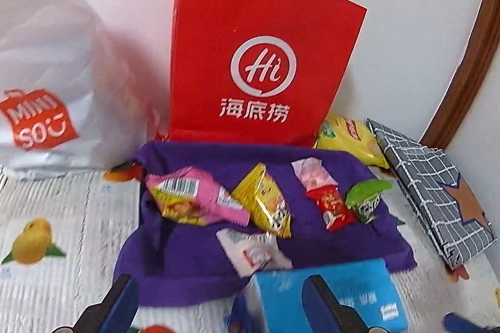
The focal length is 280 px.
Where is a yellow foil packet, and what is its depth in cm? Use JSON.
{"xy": [259, 193], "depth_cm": 31.4}
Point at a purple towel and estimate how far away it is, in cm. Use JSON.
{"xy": [181, 266], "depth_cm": 28.6}
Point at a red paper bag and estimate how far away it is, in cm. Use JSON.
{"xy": [261, 49], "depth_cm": 29.4}
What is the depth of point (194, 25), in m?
0.262
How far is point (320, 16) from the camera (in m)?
0.258
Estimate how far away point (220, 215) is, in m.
0.282
